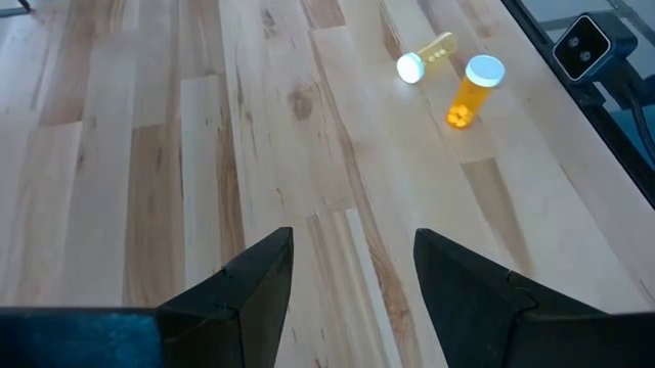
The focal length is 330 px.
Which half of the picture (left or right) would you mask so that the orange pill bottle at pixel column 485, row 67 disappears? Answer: right
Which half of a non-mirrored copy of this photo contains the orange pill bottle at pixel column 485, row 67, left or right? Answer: right
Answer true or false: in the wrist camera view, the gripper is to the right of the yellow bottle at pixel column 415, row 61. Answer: false
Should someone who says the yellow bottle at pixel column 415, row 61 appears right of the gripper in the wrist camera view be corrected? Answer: no
